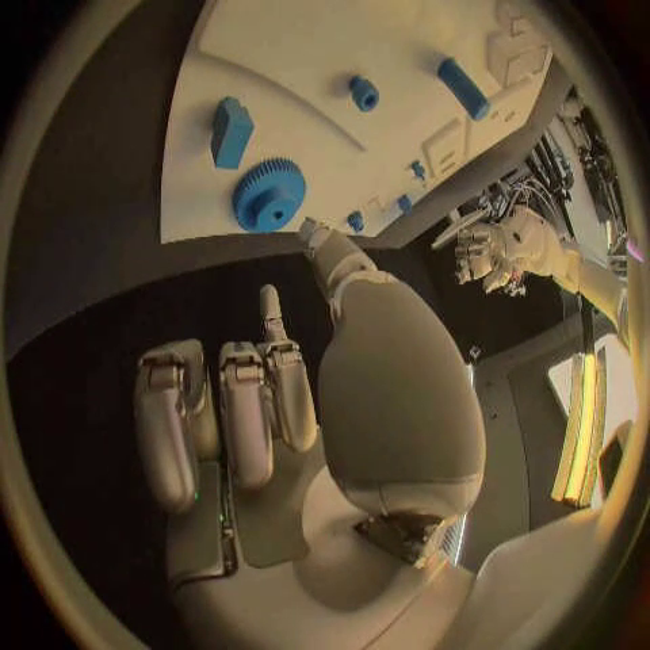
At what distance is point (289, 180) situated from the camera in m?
0.116

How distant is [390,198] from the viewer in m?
0.244

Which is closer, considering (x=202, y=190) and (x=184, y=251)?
(x=202, y=190)

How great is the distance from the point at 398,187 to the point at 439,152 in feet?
0.245

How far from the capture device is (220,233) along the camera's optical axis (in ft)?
0.460

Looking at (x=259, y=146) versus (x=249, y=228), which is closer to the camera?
(x=259, y=146)

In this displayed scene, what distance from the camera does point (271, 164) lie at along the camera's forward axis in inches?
4.07

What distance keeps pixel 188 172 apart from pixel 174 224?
0.127ft

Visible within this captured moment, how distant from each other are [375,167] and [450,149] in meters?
0.115

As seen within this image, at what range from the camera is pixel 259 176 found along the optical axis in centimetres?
10.3

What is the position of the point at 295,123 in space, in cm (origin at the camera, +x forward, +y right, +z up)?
(8.7, -1.5, 10.1)

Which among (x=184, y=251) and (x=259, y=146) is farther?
(x=184, y=251)

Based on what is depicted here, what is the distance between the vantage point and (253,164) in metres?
0.100

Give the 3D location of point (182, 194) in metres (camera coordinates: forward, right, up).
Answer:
(0.086, -0.088, 0.067)

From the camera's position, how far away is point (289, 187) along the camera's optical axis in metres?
0.120

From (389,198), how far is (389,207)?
1.30 inches

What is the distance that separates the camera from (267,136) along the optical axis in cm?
8.6

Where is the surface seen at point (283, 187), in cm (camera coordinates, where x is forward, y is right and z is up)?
(11.7, -2.6, 8.0)

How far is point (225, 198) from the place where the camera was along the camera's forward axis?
0.112 meters

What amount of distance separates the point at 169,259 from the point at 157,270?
0.054ft
